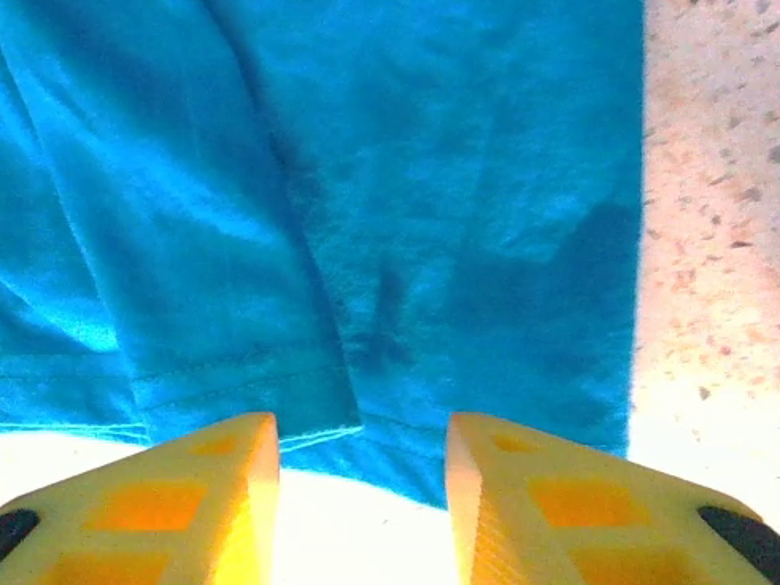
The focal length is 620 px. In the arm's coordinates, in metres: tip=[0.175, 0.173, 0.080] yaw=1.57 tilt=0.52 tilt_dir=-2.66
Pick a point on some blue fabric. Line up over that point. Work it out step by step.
Blue fabric: pixel (291, 89)
Spot straight below the gripper: (423, 356)
Error right in the picture ≈ -0.034 m
Error up in the picture ≈ 0.067 m
Picture right, in the arm's axes = (cos(yaw), sin(yaw)) = (cos(1.57), sin(1.57)) = (0.001, 1.000)
Picture up, in the arm's axes = (-sin(yaw), cos(yaw)) = (-1.000, 0.001)
Move = error right × picture right + error up × picture up = -0.034 × (0.001, 1.000) + 0.067 × (-1.000, 0.001) = (-0.067, -0.034) m
New position = tip + move = (0.175, 0.173) + (-0.067, -0.034) = (0.108, 0.139) m
Distance to move = √((-0.067)² + (-0.034)²) = 0.075 m
Lined up before the move (within 0.02 m)? 0.075 ≥ 0.02, so no
